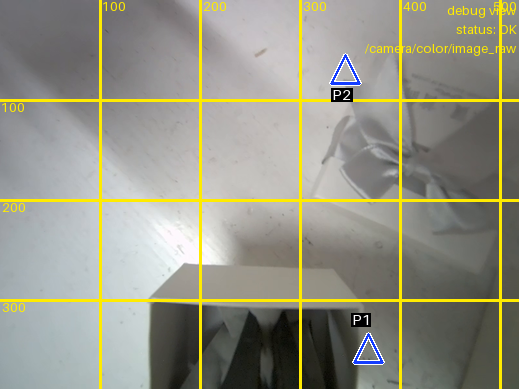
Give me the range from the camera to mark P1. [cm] 11.7 centimeters.
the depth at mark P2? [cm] 12.3 centimeters.
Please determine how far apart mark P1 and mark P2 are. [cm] 14.5 centimeters.
